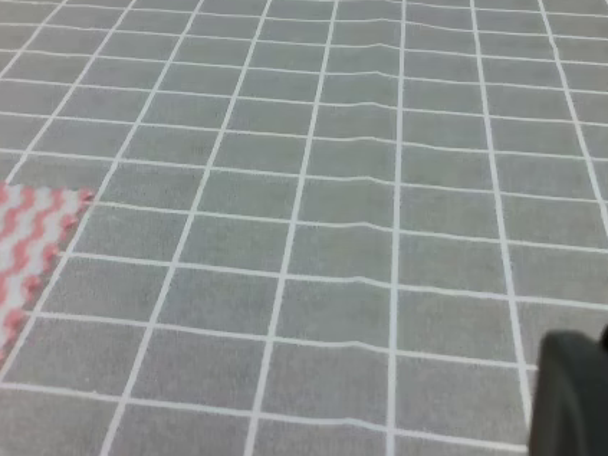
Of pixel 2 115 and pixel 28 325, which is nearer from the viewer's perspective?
pixel 28 325

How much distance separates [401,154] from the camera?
42.5cm

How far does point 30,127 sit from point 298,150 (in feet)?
0.446

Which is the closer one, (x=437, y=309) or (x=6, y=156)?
(x=437, y=309)

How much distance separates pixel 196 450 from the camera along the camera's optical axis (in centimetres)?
27.7

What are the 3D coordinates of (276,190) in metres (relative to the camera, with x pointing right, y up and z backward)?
(-0.012, 0.017, -0.395)

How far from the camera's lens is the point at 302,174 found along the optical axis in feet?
1.335

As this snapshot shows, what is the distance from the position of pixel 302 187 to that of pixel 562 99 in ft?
0.543

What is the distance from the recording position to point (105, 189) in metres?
0.391

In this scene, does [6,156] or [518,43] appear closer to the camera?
[6,156]

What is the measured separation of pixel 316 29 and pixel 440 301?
255 millimetres

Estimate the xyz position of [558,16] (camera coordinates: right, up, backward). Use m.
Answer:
(0.161, 0.134, -0.564)

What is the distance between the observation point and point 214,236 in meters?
0.365

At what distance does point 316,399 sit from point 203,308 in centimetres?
6.0

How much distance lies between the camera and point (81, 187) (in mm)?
391

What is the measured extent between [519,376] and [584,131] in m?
0.182

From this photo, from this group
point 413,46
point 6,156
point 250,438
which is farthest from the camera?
point 413,46

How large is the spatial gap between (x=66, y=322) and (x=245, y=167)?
12.4cm

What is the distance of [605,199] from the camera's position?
1.317 ft

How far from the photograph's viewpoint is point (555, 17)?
562mm

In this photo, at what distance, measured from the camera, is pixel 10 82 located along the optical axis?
472mm

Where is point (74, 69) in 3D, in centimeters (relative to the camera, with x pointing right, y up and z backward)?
(-13.0, 8.9, -48.6)

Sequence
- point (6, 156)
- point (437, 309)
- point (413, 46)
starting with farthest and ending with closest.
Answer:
point (413, 46)
point (6, 156)
point (437, 309)
